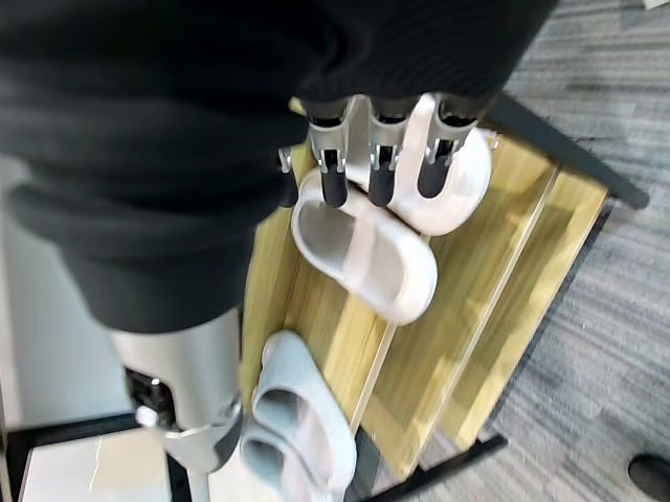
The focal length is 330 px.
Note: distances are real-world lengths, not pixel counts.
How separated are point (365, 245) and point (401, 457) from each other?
0.37m

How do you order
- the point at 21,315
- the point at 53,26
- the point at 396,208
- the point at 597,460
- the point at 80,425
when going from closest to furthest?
the point at 53,26
the point at 396,208
the point at 21,315
the point at 80,425
the point at 597,460

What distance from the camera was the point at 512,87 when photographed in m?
0.64

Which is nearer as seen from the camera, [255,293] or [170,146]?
[170,146]

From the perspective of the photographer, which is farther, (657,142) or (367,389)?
(657,142)

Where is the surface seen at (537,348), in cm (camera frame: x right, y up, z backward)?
(38.8, -14.4, -58.7)

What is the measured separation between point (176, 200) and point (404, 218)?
25.4 centimetres

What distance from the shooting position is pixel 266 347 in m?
0.48

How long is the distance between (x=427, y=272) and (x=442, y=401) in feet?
0.92

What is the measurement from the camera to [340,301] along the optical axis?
38.7 centimetres

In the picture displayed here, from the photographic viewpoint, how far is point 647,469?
443 millimetres

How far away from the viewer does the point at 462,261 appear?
0.43m

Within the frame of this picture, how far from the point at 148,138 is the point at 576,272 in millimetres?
677

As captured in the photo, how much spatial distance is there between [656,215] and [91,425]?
84.2 cm

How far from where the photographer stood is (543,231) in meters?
0.51

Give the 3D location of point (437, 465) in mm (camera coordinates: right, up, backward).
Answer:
(187, -318, -528)

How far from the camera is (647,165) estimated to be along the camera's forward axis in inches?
18.80

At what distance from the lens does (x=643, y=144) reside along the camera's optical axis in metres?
0.48

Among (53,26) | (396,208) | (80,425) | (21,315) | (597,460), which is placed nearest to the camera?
(53,26)

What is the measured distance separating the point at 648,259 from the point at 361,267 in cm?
46.6

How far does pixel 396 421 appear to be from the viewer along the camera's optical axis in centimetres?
51.6

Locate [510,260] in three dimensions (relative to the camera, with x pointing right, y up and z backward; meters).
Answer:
(0.222, 0.009, -0.384)

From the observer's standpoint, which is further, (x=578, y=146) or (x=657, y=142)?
(x=657, y=142)
